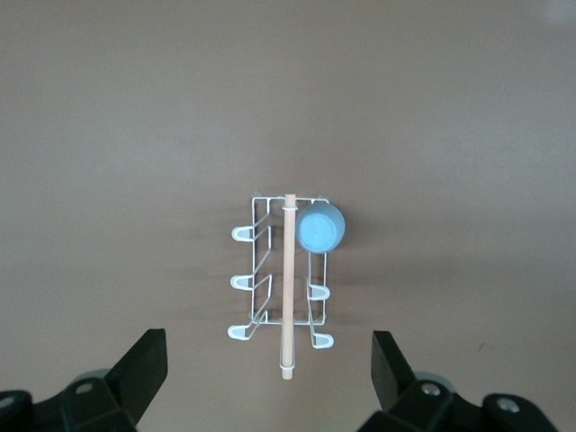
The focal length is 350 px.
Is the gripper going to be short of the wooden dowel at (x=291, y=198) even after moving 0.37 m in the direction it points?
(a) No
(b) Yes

a

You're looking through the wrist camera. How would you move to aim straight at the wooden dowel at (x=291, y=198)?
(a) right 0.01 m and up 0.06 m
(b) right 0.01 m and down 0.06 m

a

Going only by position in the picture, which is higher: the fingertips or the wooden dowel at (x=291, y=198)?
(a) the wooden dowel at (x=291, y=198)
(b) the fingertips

a

